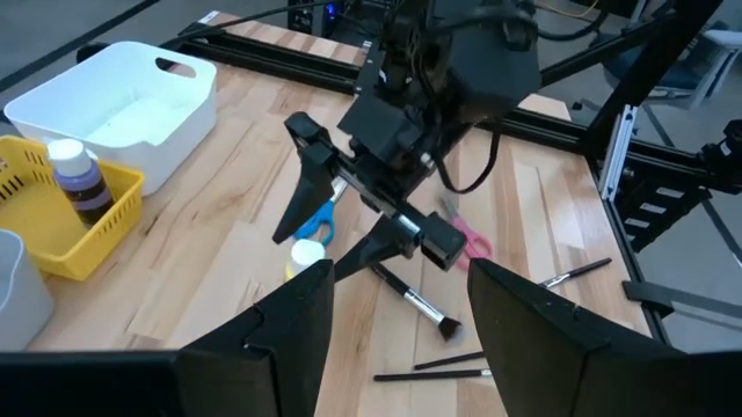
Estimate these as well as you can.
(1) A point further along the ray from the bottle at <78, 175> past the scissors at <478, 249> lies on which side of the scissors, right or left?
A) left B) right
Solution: B)
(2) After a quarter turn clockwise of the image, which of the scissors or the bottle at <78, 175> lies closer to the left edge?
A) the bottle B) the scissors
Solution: B)
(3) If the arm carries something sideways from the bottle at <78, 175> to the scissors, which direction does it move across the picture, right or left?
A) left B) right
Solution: B)
